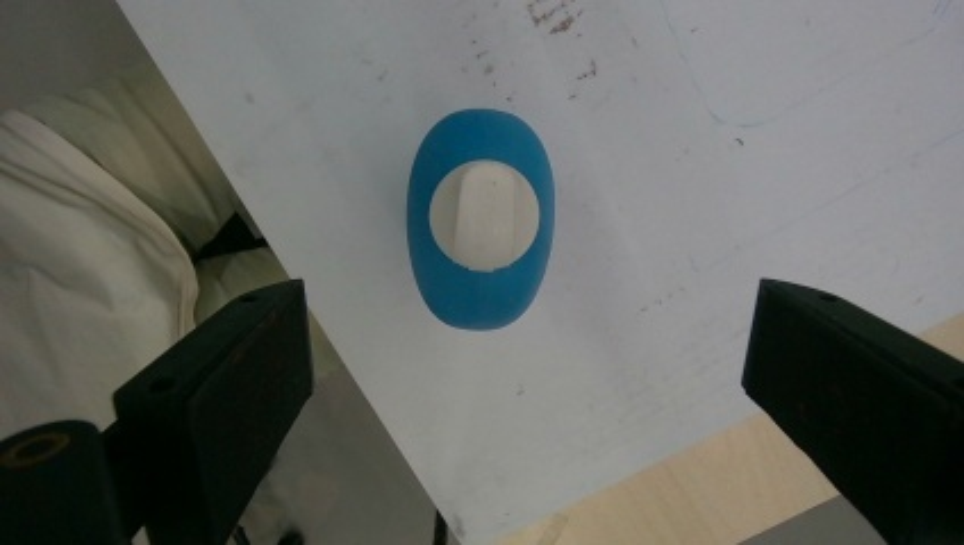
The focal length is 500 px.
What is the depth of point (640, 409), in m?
0.365
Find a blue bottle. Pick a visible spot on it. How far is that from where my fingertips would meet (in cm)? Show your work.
Where the fingertips would meet: at (520, 300), depth ~ 11.2 cm
Blue bottle: at (478, 296), depth ~ 17.5 cm
Ahead = object depth - fingertip depth = 17.5 - 11.2 = 6.3 cm
Right of the fingertips ~ -1.0 cm
Down from the fingertips ~ 0.2 cm
Straight-line distance = sqrt(ahead**2 + right**2 + down**2) = sqrt(6.3**2 + (-1.0)**2 + 0.2**2) = 6.4 cm
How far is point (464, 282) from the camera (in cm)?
17.0
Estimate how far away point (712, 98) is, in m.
0.327
